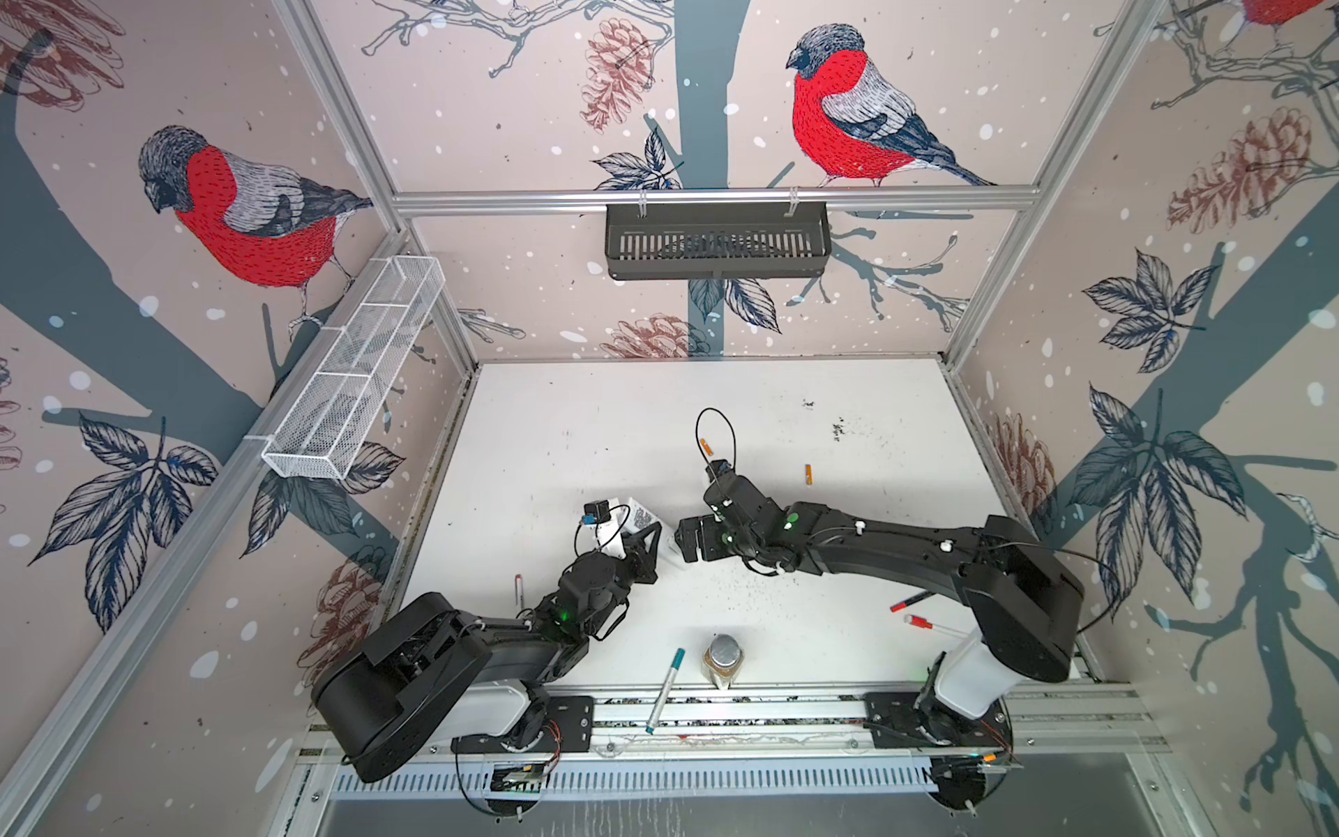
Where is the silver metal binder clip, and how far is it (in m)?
(724, 655), 0.707 m
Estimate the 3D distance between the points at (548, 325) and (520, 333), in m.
0.079
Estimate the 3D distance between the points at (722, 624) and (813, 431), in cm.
45.4
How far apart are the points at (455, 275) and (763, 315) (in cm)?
70.4
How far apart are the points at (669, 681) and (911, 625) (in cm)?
40.7
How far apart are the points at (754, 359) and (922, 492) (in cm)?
49.0
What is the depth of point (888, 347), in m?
1.277
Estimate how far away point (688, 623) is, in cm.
84.9
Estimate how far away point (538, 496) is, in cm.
101.3
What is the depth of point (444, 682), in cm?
43.8
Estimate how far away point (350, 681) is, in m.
0.442
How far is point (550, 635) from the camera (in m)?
0.629
